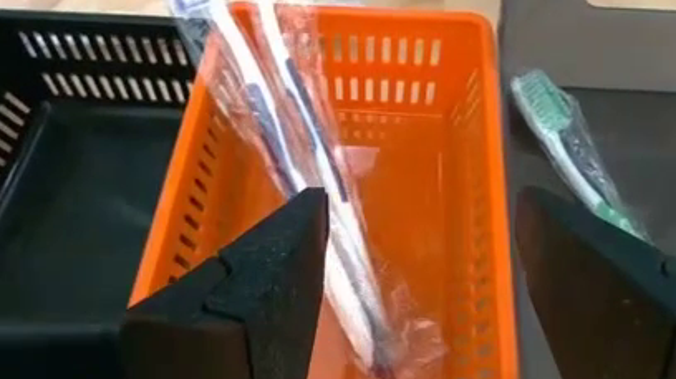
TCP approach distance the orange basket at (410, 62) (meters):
0.129
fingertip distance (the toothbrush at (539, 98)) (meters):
0.144
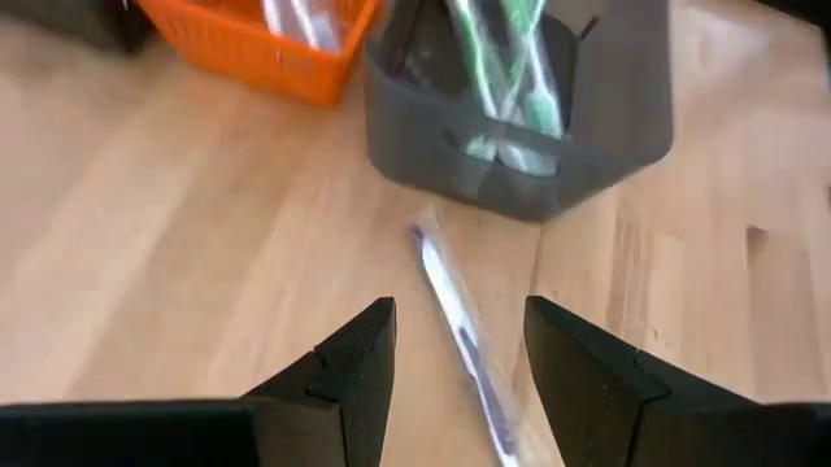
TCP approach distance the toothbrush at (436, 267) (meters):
0.107
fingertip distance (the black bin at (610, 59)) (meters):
0.227
